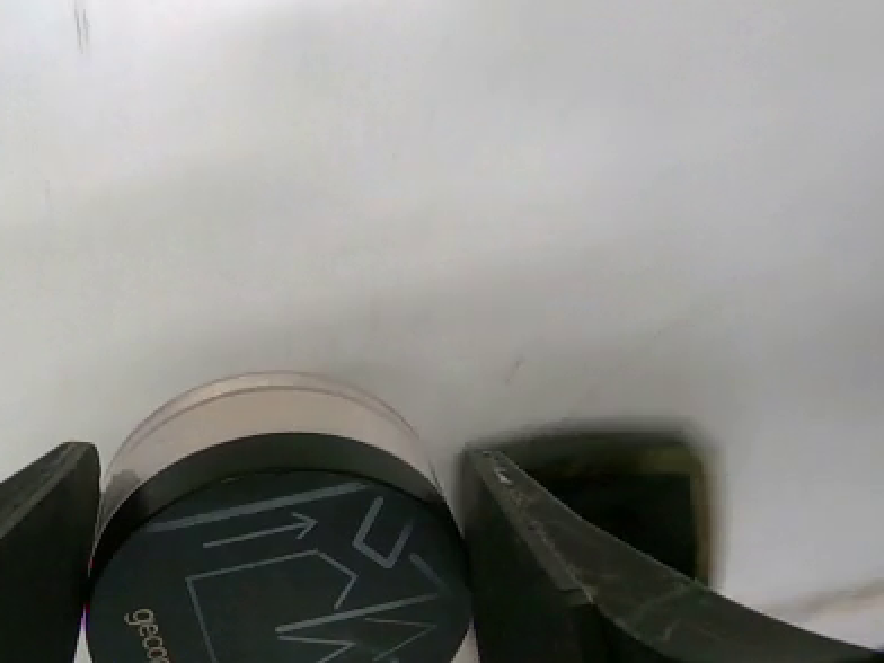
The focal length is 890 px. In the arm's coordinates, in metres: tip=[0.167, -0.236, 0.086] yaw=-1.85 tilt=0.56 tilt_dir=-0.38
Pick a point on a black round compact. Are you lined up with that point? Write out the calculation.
Black round compact: at (280, 598)
Going straight down, the gripper lands at: (280, 468)
Error right in the image ≈ 0.000 m
Error up in the image ≈ -0.009 m
Image right, in the arm's axes = (cos(yaw), sin(yaw)) = (cos(-1.85), sin(-1.85)) = (-0.276, -0.961)
Image up, in the arm's axes = (-sin(yaw), cos(yaw)) = (0.961, -0.276)
Move = error right × image right + error up × image up = 0.000 × (-0.276, -0.961) + (-0.009) × (0.961, -0.276) = (-0.009, 0.002) m
Goal = tip + move = (0.167, -0.236) + (-0.009, 0.002) = (0.158, -0.234) m
Distance to move = √((-0.009)² + 0.002²) = 0.009 m
Lined up (within 0.02 m)? 0.009 < 0.02, so yes
